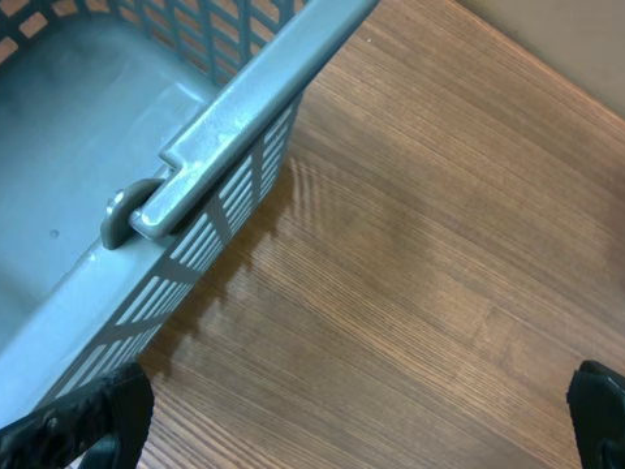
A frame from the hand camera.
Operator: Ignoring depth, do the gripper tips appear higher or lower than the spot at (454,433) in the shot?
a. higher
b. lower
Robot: a. higher
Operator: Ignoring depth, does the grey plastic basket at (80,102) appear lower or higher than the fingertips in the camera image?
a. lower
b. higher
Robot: b. higher
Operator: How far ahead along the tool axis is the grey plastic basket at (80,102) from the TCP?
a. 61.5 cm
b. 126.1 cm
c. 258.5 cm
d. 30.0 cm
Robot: d. 30.0 cm
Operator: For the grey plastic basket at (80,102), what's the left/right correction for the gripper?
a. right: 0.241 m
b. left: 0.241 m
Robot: b. left: 0.241 m
